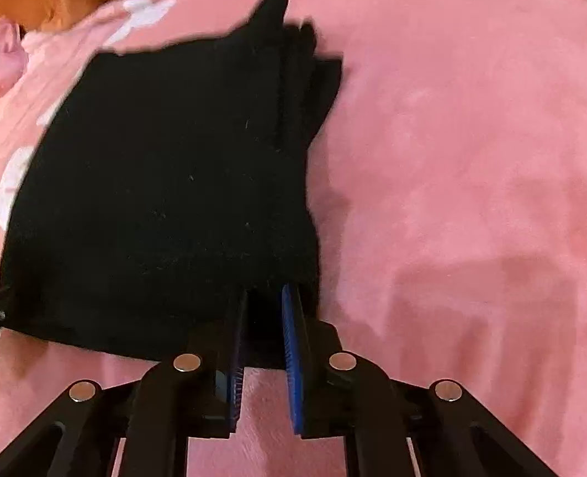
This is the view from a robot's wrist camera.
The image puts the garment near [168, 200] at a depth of 16.2 centimeters.
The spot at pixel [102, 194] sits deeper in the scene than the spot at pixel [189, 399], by 9.7 centimeters.
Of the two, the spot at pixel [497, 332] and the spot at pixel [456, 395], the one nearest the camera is the spot at pixel [456, 395].
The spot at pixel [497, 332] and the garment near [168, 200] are 16.7 centimeters apart.
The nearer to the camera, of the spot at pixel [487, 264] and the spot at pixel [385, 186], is the spot at pixel [487, 264].
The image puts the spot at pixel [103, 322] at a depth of 14.7 centimeters.
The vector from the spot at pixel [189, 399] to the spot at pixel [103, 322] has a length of 10.3 centimeters.
